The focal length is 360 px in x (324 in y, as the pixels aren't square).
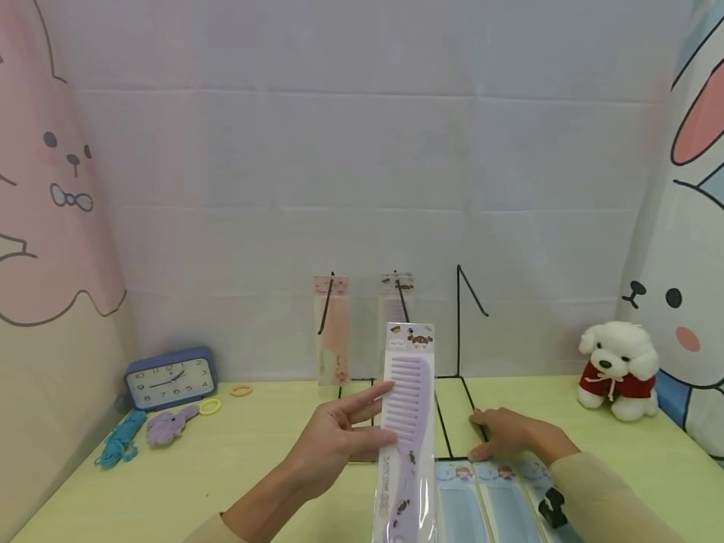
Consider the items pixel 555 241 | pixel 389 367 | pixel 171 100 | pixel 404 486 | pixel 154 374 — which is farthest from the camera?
pixel 154 374

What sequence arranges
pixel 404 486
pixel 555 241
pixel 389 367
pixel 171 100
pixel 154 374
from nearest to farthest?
1. pixel 404 486
2. pixel 389 367
3. pixel 171 100
4. pixel 555 241
5. pixel 154 374

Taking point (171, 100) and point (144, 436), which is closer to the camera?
point (171, 100)

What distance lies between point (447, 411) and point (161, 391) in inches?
21.40

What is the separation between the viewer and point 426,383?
0.42m

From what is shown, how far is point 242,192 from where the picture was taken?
24.56 inches

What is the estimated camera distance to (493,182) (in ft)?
1.93

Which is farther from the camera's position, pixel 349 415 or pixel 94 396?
pixel 94 396

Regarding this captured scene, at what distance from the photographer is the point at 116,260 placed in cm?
70.6

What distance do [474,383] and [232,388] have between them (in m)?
0.49

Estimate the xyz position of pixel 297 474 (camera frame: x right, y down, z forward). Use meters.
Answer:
(-0.061, 0.212, 0.344)

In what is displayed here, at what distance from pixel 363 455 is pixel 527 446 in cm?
24.0

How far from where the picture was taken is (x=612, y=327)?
1.962 ft

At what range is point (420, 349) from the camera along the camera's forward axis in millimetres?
438

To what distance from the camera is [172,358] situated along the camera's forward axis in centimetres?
70.4

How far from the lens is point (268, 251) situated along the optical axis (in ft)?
2.19

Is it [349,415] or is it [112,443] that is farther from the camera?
[112,443]

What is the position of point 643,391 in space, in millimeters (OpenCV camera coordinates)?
(480, 228, 591)

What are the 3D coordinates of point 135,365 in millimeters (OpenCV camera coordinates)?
(-417, 192, 685)

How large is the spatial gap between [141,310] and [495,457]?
0.70m

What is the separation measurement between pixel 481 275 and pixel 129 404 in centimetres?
70.4

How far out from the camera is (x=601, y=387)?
2.030 feet

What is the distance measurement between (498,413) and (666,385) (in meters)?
0.34
